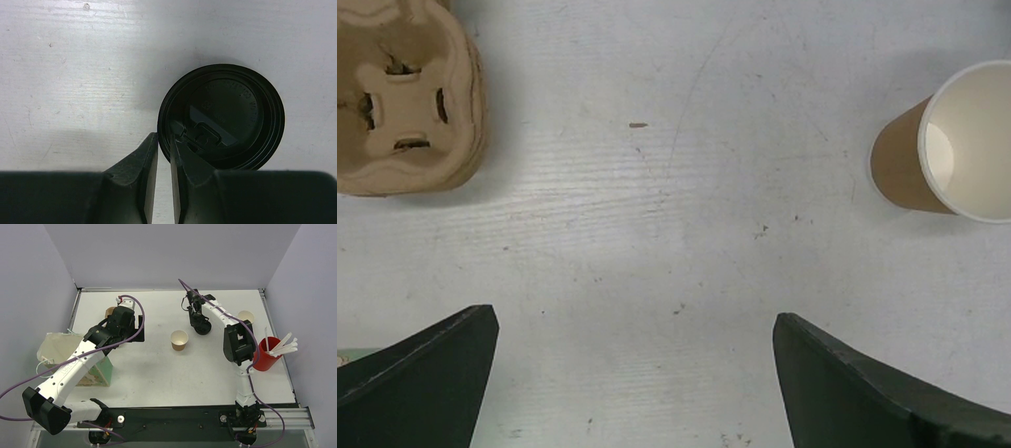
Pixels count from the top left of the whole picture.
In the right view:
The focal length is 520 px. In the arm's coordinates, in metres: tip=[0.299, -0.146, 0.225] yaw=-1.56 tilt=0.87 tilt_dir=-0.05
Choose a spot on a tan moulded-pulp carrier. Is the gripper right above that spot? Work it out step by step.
Tan moulded-pulp carrier: at (375, 87)
Spot straight below the gripper: (625, 280)
Gap right in the picture ~ -0.155 m
Gap up in the picture ~ 0.120 m
Picture right, in the arm's axes = (cos(yaw), sin(yaw)) = (cos(-1.56), sin(-1.56)) = (0.011, -1.000)
Picture up, in the arm's axes = (-sin(yaw), cos(yaw)) = (1.000, 0.011)
Move = gap right * picture right + gap up * picture up = -0.155 * (0.011, -1.000) + 0.120 * (1.000, 0.011) = (0.118, 0.156) m
New position = tip + move = (0.299, -0.146) + (0.118, 0.156) = (0.417, 0.010) m
Distance to move = sqrt(0.118**2 + 0.156**2) = 0.196 m
Lined up (within 0.02 m)? 0.196 >= 0.02, so no
